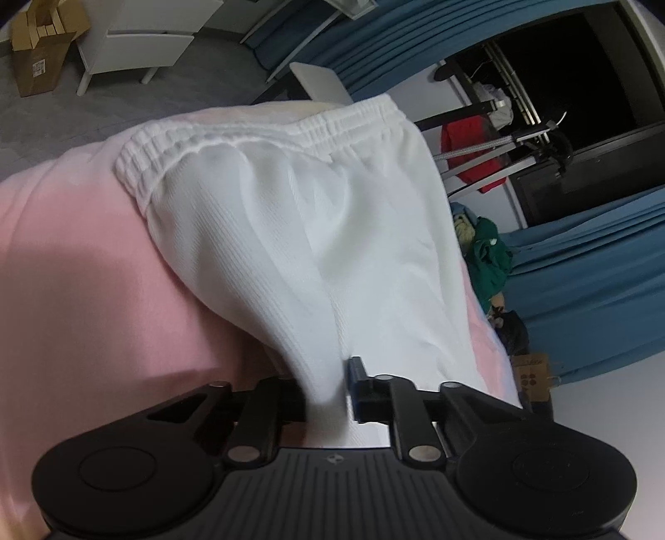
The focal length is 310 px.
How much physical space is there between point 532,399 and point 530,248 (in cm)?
103.0

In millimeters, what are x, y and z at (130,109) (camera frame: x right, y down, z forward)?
(-732, -653, 784)

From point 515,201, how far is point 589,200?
582 millimetres

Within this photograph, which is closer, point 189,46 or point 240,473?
point 240,473

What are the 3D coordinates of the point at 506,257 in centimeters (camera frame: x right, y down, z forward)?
(91.8, -18.7, 149.2)

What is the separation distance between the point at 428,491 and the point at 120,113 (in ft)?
4.026

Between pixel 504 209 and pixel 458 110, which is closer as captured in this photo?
pixel 458 110

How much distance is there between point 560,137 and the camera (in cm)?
84.4

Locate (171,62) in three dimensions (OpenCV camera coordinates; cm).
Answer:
(-60.7, -84.6, 78.7)

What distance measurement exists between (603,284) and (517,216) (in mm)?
778

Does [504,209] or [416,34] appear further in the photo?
[504,209]

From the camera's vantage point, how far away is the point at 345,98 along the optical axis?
1.151m

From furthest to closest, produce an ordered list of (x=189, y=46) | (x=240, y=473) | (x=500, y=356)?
(x=189, y=46), (x=500, y=356), (x=240, y=473)

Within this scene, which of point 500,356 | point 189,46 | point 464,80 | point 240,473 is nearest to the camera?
point 240,473

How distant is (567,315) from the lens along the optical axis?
164.5 cm

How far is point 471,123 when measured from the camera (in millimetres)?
1103

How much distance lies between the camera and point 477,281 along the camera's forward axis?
1369 mm

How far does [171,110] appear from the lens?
3.057 feet

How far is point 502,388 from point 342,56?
1.744 m

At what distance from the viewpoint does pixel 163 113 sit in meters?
0.901

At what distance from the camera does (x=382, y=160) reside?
0.325 meters

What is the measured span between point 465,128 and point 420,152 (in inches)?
40.50

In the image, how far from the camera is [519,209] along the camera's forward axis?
5.108ft
